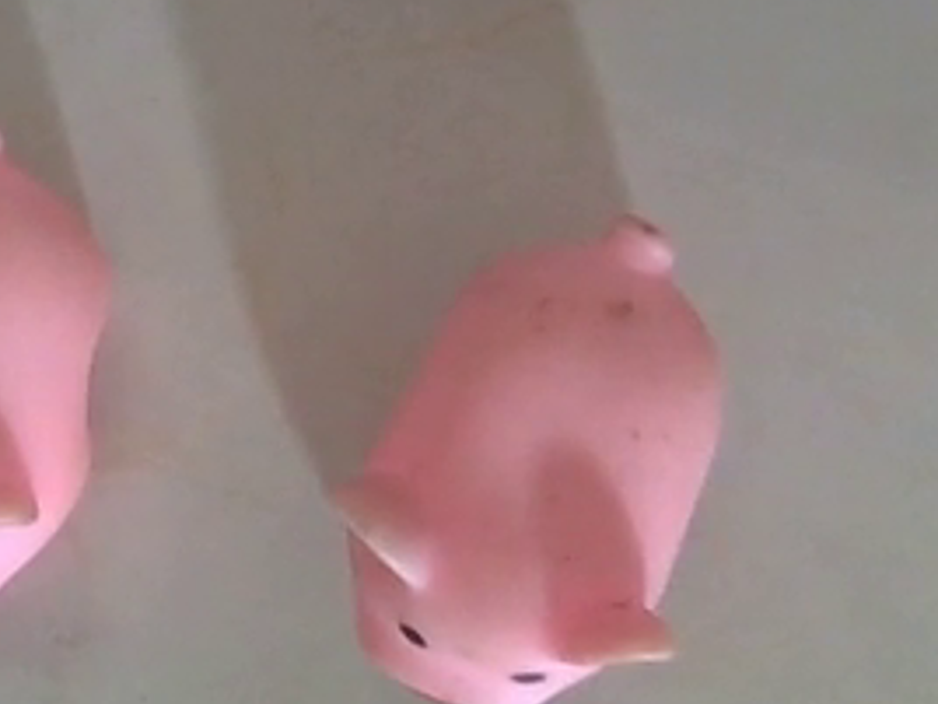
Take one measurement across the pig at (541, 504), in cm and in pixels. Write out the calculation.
True size ≈ 3.6 cm
Opposite edges: (456, 302), (608, 663)
Apparent size = √((608 − 456)² + (663 − 302)²) = 392 px
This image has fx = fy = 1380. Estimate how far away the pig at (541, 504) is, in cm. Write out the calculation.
Depth = focal length × true size ÷ apparent size = 1380 × 3.6 ÷ 392 = 12.7 cm
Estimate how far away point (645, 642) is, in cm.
11.9
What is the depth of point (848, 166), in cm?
14.6
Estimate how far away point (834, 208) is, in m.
0.15
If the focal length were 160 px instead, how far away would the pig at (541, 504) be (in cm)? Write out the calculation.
Depth = focal length × true size ÷ apparent size = 160 × 3.6 ÷ 392 = 1.5 cm
